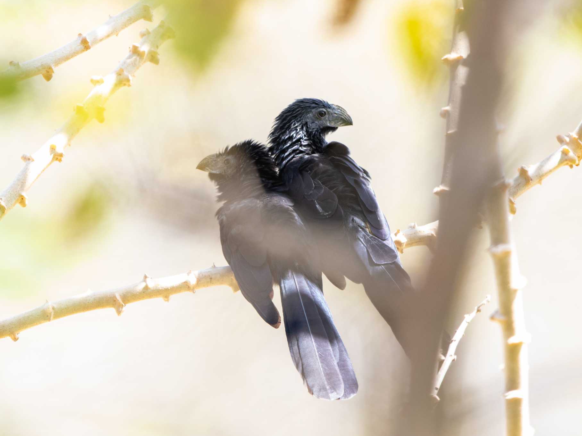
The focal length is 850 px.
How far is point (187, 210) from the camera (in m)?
0.510
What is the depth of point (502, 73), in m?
0.372
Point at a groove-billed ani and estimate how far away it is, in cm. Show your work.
Position in the image: (281, 262)
Edge pixels: (226, 148), (338, 398)
Size in the image = √((338 - 226)² + (398 - 148)²) = 274 px
Physical size ≈ 28.0 cm
Depth = focal length × physical size / size in the image = 850 × 28.0 / 274 = 86.9 cm
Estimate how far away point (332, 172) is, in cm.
97.6
